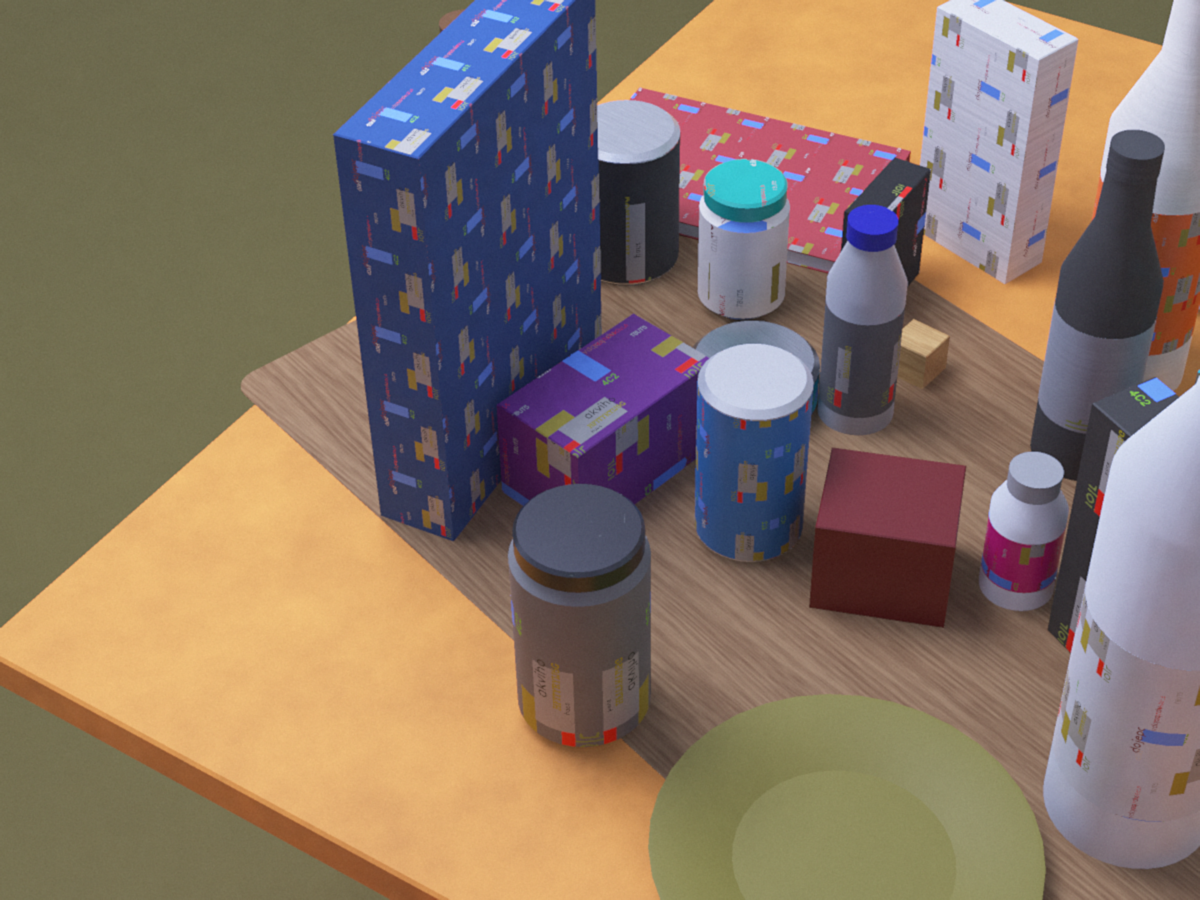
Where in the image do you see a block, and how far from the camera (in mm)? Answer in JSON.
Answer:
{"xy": [922, 354], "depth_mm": 1309}

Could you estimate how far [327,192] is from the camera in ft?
8.456

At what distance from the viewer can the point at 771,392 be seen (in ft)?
3.743

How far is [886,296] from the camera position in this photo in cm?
122.3

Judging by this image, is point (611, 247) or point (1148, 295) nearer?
point (1148, 295)

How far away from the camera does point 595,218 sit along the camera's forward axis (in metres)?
1.280

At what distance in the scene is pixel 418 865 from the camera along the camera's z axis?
1054 mm

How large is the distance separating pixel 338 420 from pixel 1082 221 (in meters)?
0.560

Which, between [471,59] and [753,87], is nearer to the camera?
[471,59]

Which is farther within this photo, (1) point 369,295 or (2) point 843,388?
(2) point 843,388

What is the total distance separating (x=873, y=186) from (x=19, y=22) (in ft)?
6.274

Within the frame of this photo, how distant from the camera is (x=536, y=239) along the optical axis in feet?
3.956

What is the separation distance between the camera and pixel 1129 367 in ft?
3.938

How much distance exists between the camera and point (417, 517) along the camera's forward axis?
48.42 inches

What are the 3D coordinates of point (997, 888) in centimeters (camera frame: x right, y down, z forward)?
(20.2, 22.3, 102.4)

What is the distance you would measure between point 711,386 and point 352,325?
0.339 meters

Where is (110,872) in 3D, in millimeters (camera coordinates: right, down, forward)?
(-439, 379, 1807)

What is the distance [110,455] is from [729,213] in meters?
1.101

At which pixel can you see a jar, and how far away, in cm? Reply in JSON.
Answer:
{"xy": [581, 614], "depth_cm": 103.1}
